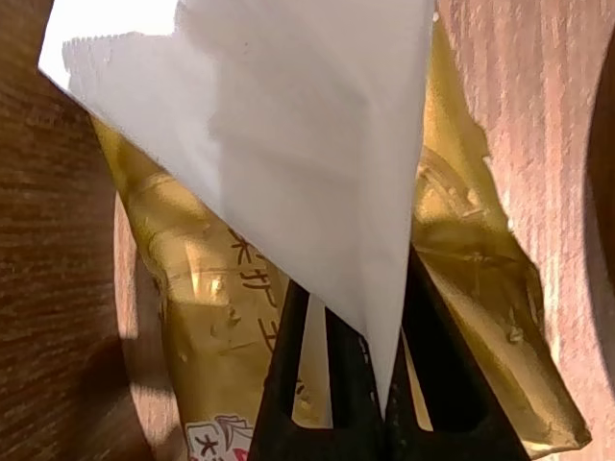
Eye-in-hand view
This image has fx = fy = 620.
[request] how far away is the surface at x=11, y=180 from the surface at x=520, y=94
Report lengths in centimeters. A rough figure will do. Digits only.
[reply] 15
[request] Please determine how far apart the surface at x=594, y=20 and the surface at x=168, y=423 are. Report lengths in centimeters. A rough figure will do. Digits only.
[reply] 19
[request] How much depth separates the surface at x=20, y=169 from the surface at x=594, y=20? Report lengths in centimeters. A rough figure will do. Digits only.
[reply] 4
